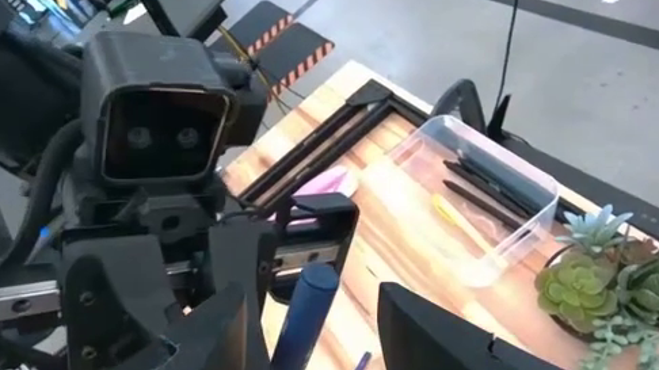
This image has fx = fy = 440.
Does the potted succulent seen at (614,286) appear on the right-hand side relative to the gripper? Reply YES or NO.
YES
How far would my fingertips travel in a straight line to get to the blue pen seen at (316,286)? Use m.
0.010 meters
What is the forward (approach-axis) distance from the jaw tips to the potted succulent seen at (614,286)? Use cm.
24.8 centimeters
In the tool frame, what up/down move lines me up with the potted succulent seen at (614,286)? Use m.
down by 0.134 meters
